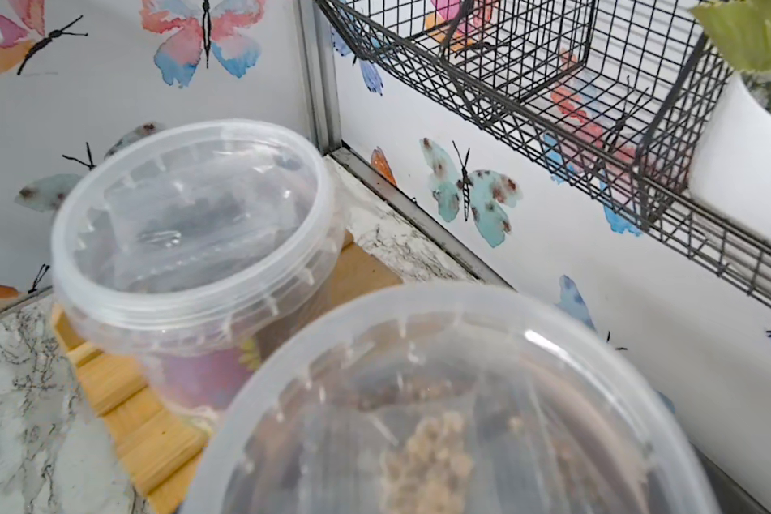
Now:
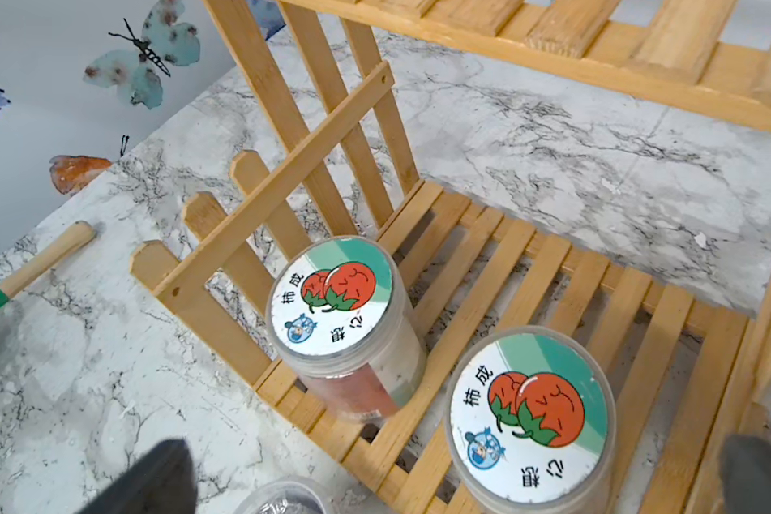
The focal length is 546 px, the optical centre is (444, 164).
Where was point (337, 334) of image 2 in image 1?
out of view
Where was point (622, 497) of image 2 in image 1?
out of view
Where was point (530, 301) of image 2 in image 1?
out of view
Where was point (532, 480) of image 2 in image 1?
out of view
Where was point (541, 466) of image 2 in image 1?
out of view
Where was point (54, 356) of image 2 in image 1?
out of view
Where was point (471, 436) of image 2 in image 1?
out of view
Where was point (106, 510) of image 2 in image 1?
on the gripper
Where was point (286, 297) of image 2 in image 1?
out of view
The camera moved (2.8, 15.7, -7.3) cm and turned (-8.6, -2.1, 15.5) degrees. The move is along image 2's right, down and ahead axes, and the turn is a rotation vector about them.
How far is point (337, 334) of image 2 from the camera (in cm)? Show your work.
In image 1: out of view, so can't triangulate
Depth by eye ≈ 31.2 cm
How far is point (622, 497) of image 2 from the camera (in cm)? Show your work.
In image 1: out of view, so can't triangulate
Depth by eye ≈ 32.7 cm
